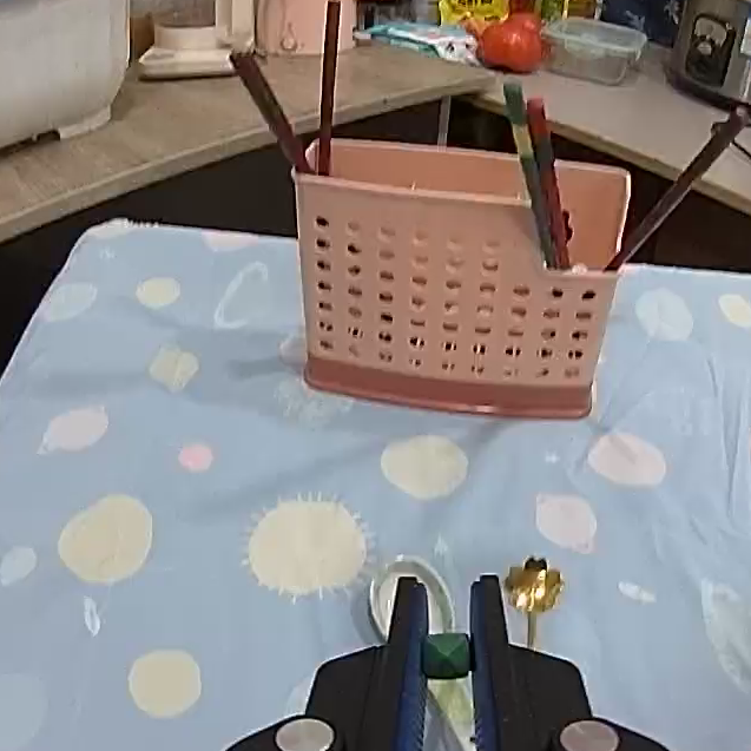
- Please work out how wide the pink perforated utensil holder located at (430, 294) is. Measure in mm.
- 182 mm.
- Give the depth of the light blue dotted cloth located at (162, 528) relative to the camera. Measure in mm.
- 360 mm.
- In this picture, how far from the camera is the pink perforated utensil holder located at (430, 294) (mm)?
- 408 mm.
